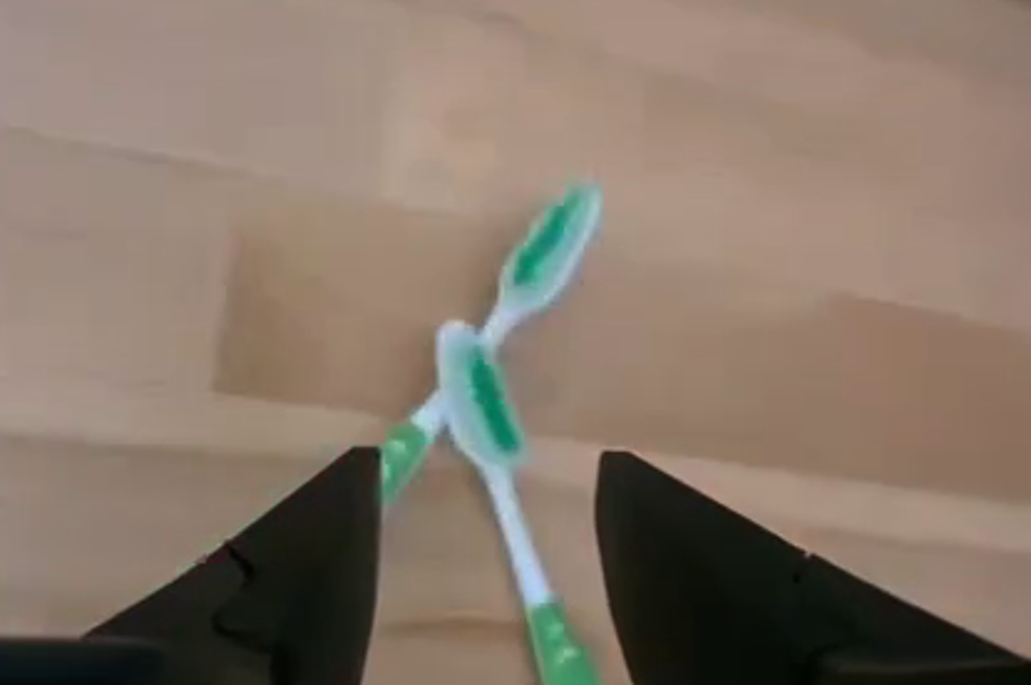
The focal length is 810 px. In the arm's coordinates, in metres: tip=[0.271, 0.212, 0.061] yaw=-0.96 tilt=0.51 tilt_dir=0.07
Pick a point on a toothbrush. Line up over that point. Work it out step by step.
Toothbrush: pixel (480, 410)
Going straight down, the gripper lands at: (376, 457)
Gap right in the picture ≈ 0.021 m
Gap up in the picture ≈ 0.010 m
Picture right, in the arm's axes = (cos(yaw), sin(yaw)) = (cos(-0.96), sin(-0.96)) = (0.574, -0.819)
Picture up, in the arm's axes = (-sin(yaw), cos(yaw)) = (0.819, 0.574)
Move = gap right * picture right + gap up * picture up = 0.021 * (0.574, -0.819) + 0.010 * (0.819, 0.574) = (0.020, -0.011) m
Target = tip + move = (0.271, 0.212) + (0.020, -0.011) = (0.291, 0.201) m
Distance to move = sqrt(0.020^2 + (-0.011)^2) = 0.023 m
Lined up already (within 0.02 m)? 0.023 >= 0.02, so no
